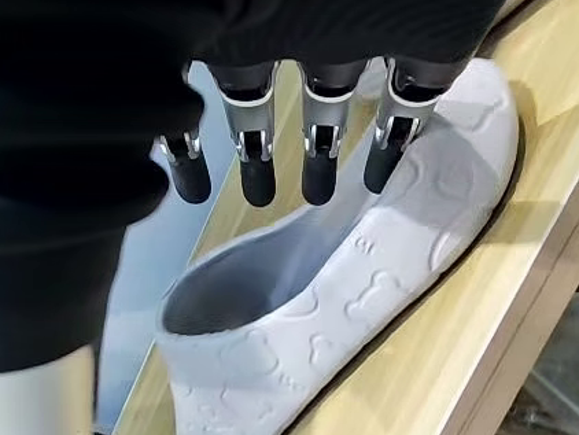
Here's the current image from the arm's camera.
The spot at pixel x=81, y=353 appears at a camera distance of 6.5 cm.
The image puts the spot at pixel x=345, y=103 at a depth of 13.6 cm.
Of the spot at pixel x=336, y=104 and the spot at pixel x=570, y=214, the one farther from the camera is the spot at pixel x=336, y=104.
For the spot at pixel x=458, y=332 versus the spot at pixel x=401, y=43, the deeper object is the spot at pixel x=458, y=332.
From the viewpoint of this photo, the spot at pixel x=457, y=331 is 12.4 cm away.
